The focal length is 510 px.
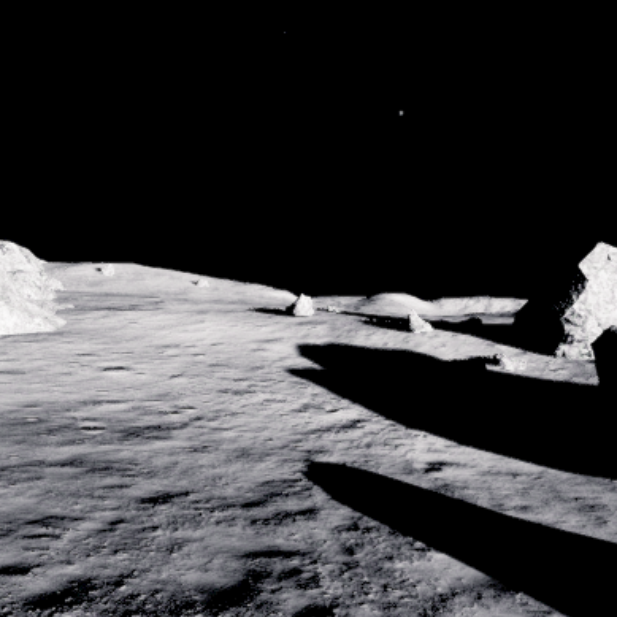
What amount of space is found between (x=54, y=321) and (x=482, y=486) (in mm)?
28080

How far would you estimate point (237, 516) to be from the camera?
10032 mm

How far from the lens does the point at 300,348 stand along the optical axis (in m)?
32.8

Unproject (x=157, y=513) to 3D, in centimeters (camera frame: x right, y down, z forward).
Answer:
(-290, 392, 961)

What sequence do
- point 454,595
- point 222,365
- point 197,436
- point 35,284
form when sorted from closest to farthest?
point 454,595
point 197,436
point 222,365
point 35,284

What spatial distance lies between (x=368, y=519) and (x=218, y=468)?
4217 millimetres

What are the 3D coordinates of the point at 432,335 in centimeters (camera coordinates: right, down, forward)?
(878, 199, 3733)

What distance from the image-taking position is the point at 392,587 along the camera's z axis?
25.8 ft

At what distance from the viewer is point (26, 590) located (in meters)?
6.24

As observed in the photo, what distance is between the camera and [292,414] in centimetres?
2043

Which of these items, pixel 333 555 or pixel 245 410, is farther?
pixel 245 410

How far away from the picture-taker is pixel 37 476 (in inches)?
420

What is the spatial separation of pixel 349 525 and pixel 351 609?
11.1 feet

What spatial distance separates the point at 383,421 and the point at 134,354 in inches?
547

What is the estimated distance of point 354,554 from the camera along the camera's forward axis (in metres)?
8.93

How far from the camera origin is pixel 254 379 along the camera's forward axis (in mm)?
25204

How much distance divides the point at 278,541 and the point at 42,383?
48.8 feet

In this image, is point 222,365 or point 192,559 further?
point 222,365

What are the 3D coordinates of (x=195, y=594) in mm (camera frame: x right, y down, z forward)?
(-1530, 3833, 6808)

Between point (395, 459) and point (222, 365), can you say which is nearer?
point (395, 459)

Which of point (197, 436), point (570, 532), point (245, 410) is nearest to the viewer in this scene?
point (570, 532)

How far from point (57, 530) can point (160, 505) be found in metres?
2.21

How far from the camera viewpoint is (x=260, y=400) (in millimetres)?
21952
